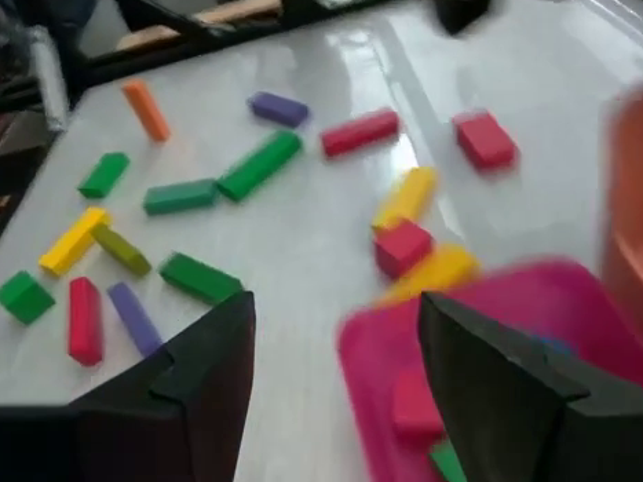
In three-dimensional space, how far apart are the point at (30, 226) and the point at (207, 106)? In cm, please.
That's roughly 24.6 cm.
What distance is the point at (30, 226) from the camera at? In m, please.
I'd estimate 0.475 m.
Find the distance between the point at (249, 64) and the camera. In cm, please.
It's roughly 60.5 cm from the lens.
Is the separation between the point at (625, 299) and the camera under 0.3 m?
Yes.
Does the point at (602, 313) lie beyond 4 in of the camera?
Yes.
